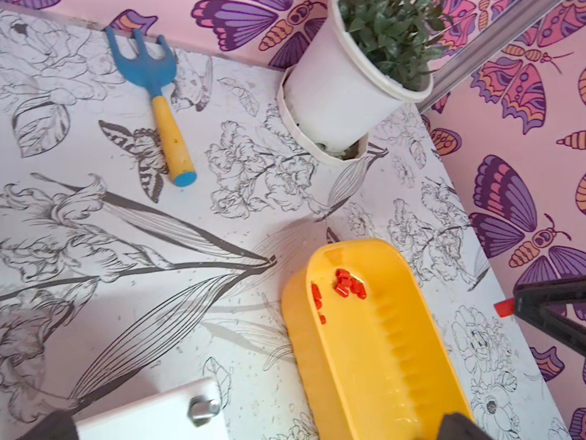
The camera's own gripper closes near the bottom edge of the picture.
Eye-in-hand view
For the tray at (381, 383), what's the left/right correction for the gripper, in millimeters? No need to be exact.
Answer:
Right 141 mm.
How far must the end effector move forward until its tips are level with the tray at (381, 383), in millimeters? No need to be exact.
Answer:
Approx. 239 mm.
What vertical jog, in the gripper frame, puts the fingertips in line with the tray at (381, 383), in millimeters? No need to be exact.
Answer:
Down 256 mm.
